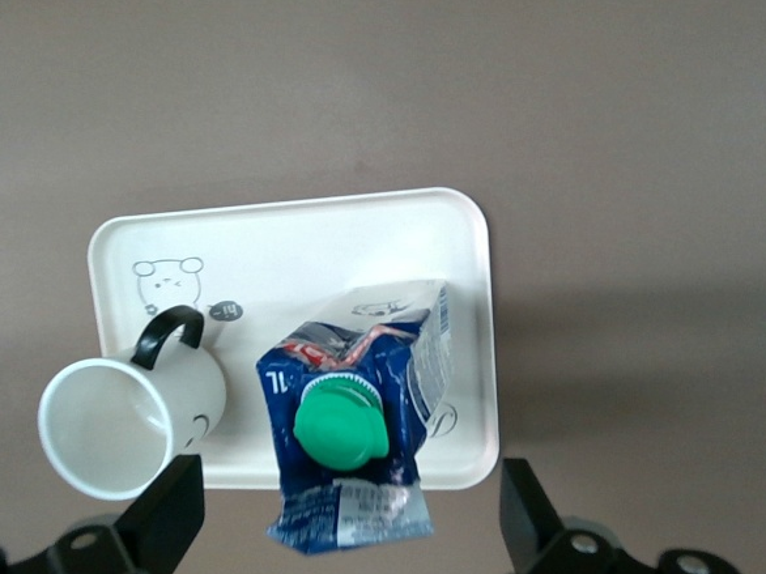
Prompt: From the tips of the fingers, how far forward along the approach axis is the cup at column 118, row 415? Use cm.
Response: 21.2 centimeters

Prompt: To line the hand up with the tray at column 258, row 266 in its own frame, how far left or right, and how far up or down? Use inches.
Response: 3.4 inches to the left, 2.0 inches up

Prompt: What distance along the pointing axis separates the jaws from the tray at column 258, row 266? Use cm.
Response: 22.9 centimeters

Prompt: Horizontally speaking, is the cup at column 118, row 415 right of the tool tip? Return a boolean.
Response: False

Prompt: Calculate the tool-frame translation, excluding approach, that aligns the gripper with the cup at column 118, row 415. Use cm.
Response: 19.3 centimeters to the left, 6.2 centimeters down

